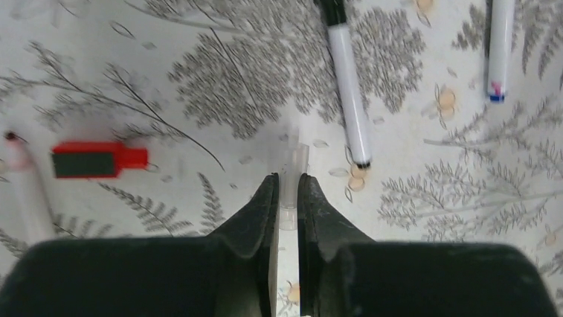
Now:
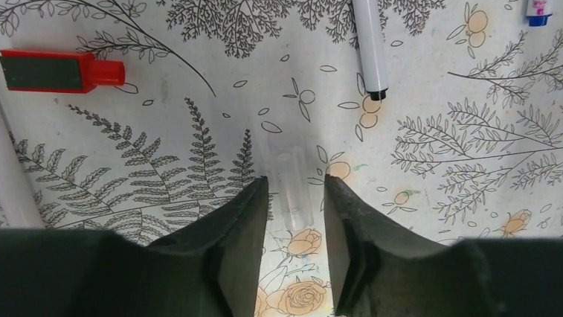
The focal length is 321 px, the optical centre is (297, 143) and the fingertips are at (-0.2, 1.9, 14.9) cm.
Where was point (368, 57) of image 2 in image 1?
[353, 132]
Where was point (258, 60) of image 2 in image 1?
[260, 140]
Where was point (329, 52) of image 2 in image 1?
[320, 131]
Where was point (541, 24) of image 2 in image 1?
[500, 99]
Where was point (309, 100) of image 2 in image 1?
[304, 170]
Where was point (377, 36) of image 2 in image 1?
[360, 115]
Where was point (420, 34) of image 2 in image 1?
[398, 112]
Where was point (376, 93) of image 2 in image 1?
[362, 163]
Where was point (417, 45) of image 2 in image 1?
[396, 121]
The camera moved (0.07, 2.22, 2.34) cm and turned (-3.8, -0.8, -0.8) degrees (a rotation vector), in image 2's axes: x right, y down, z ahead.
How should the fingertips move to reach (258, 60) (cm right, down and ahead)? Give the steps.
Match in image 1: (260, 140)
Lens distortion: small
Corrected for the turn = (260, 140) rotated by (3.8, 0.8, 0.8) degrees = (265, 118)
Parallax in y = 118 − 60 = 58 px
Pixels from centre = 118 − 143 = -25 px
Depth = (focal length × move down − pixels from centre × move ahead) ÷ parallax = (321 × 2.22 − (-25) × 2.34) ÷ 58 = (712.62 − (-58.5)) ÷ 58 = 771.12 ÷ 58 = 13.3 cm
Right of the camera = (x − centre x) × depth ÷ focal length = (258 − 297) × 13.3 ÷ 321 = -1.6 cm
Down from the camera = (y − centre y) × depth ÷ focal length = (60 − 143) × 13.3 ÷ 321 = -3.4 cm
From the fingertips = (right, down, depth) − fingertips = (-1.6, -3.4, 13.3) − (-0.2, 1.9, 14.9) = (-1.4, -5.3, -1.6) cm
Would the fingertips close on that exact spot? no
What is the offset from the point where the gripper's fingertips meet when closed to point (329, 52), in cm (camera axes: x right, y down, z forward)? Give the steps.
Match in image 1: (320, 131)
Lens distortion: small
Corrected for the turn = (320, 131) rotated by (3.8, 0.8, 0.8) degrees = (325, 110)
Parallax in y = 110 − 52 = 58 px
Pixels from centre = 110 − 143 = -33 px
Depth = (focal length × move down − pixels from centre × move ahead) ÷ parallax = (321 × 2.22 − (-33) × 2.34) ÷ 58 = (712.62 − (-77.22)) ÷ 58 = 789.84 ÷ 58 = 13.6 cm
Right of the camera = (x − centre x) × depth ÷ focal length = (329 − 297) × 13.6 ÷ 321 = 1.4 cm
Down from the camera = (y − centre y) × depth ÷ focal length = (52 − 143) × 13.6 ÷ 321 = -3.9 cm
From the fingertips = (right, down, depth) − fingertips = (1.4, -3.9, 13.6) − (-0.2, 1.9, 14.9) = (1.6, -5.8, -1.3) cm
Would the fingertips close on that exact spot? no
